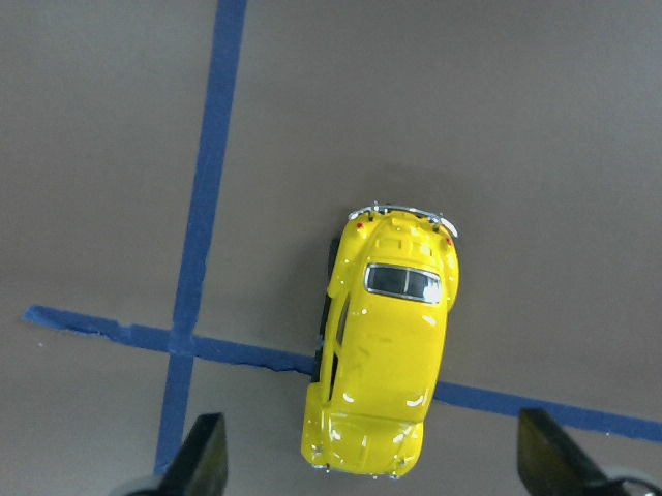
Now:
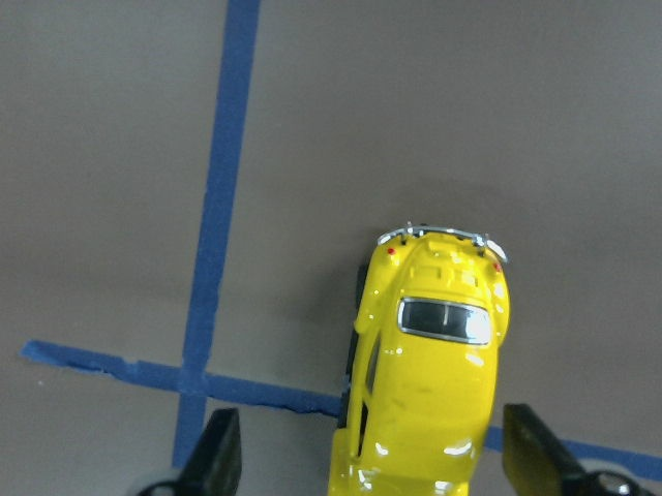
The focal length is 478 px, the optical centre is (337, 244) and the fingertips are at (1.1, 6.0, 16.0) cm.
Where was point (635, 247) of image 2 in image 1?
[565, 227]
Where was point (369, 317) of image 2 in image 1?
[340, 283]
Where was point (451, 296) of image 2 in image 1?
[410, 263]
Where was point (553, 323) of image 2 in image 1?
[496, 292]
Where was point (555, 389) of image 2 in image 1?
[497, 348]
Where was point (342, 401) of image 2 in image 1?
[316, 358]
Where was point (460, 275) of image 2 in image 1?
[418, 246]
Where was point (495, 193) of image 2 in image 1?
[449, 179]
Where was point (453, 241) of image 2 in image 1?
[413, 218]
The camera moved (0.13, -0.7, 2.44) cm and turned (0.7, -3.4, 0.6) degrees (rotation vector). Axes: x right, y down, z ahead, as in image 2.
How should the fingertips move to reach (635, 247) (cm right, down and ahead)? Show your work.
Match in image 1: (565, 227)
Lens distortion: small
Corrected for the turn = (565, 227) rotated by (-0.7, 3.4, -0.6) degrees = (601, 230)
Disparity in x = 601 - 635 = -34 px
Pixels from centre = 601 - 337 = 264 px
Depth = (focal length · move right - pixels from centre · move ahead) / disparity = (478 · 0.13 - 264 · 2.44) / (-34) = (62.14 - 644.16) / (-34) = -582.02 / (-34) = 17.1 cm
Right of the camera = (x - centre x) · depth / focal length = (635 - 337) · 17.1 / 478 = 10.7 cm
Down from the camera = (y - centre y) · depth / focal length = (247 - 244) · 17.1 / 478 = 0.1 cm
Offset = (right, down, depth) - fingertips = (10.7, 0.1, 17.1) - (1.1, 6.0, 16.0) = (9.6, -5.9, 1.1) cm
Between the fingers? no
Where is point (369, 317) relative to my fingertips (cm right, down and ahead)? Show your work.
Match in image 1: (340, 283)
Lens distortion: small
Corrected for the turn = (340, 283) rotated by (-0.7, 3.4, -0.6) degrees = (369, 289)
Disparity in y = 289 - 317 = -28 px
Pixels from centre = 289 - 244 = 45 px
Depth = (focal length · move down - pixels from centre · move ahead) / disparity = (478 · (-0.7) - 45 · 2.44) / (-28) = (-334.6 - 109.8) / (-28) = -444.4 / (-28) = 15.9 cm
Right of the camera = (x - centre x) · depth / focal length = (369 - 337) · 15.9 / 478 = 1.1 cm
Down from the camera = (y - centre y) · depth / focal length = (317 - 244) · 15.9 / 478 = 2.4 cm
Offset = (right, down, depth) - fingertips = (1.1, 2.4, 15.9) - (1.1, 6.0, 16.0) = (0.0, -3.6, -0.1) cm
Between the fingers? no
